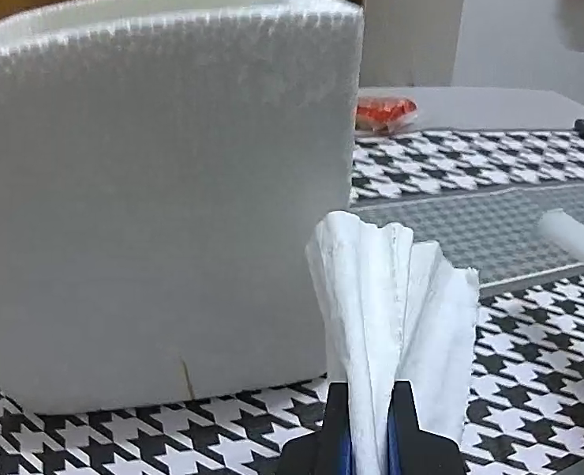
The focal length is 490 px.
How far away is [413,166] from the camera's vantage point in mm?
417

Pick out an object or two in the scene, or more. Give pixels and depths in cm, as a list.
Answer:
- white foam box (128,197): 15.1 cm
- rod (577,234): 22.2 cm
- folded white tissue (395,291): 13.2 cm

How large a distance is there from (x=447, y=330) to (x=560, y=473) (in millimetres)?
106

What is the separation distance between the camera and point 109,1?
24.9 cm

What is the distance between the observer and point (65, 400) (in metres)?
0.192

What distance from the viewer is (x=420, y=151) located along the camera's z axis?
17.50 inches

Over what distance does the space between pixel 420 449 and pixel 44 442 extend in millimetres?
184

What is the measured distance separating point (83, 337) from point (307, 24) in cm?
13.8

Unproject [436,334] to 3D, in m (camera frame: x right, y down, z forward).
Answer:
(0.042, 0.029, 0.137)

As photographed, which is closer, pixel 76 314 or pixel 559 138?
pixel 76 314

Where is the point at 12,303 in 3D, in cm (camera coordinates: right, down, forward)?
(-10.5, 2.2, 15.9)

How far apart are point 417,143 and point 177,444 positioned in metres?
0.363

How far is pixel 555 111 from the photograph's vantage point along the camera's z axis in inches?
23.15

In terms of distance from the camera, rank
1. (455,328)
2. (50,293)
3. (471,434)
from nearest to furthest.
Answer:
(455,328), (50,293), (471,434)

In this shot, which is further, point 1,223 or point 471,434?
point 471,434

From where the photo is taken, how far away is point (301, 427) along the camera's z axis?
20.3 centimetres

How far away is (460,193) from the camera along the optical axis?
378 mm

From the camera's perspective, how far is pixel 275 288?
0.187 metres
